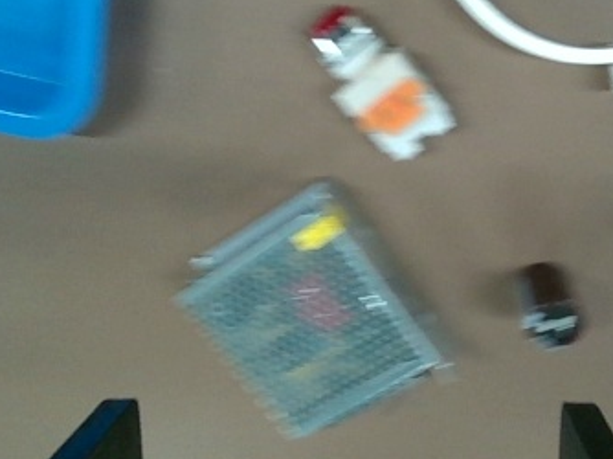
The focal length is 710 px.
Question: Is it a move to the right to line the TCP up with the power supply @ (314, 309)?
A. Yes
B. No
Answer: B.

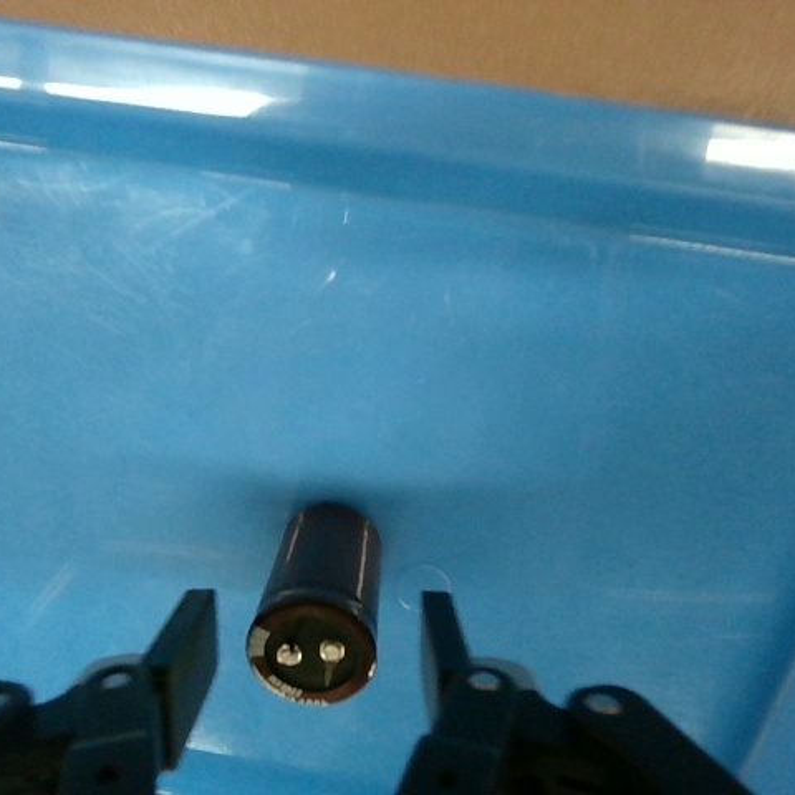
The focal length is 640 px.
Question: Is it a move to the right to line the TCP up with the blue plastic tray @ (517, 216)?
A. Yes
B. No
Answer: A.

